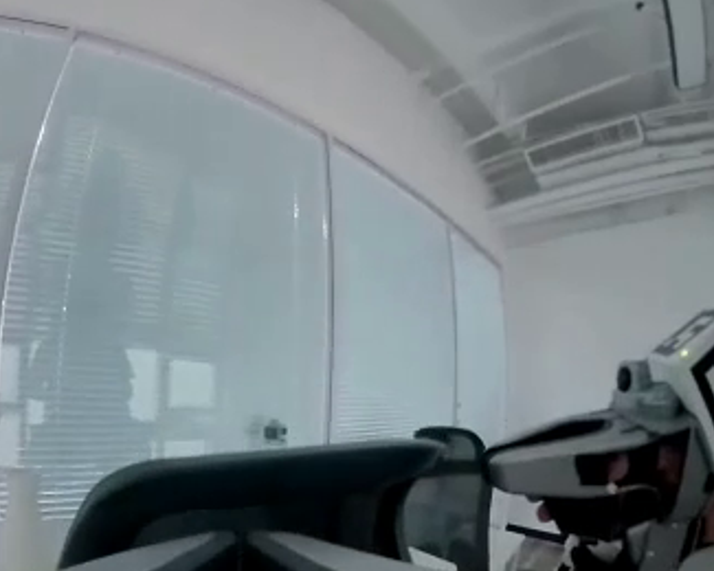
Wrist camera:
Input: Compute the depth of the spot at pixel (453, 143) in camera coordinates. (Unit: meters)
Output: The camera is 2.882 meters from the spot at pixel (453, 143).
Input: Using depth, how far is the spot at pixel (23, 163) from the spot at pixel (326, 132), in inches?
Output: Approximately 48.5 inches.
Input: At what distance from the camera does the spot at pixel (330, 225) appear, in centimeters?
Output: Around 142.0 centimeters.
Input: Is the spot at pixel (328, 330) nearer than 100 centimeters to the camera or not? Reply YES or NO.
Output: NO
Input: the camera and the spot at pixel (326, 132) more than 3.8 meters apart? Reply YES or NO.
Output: NO
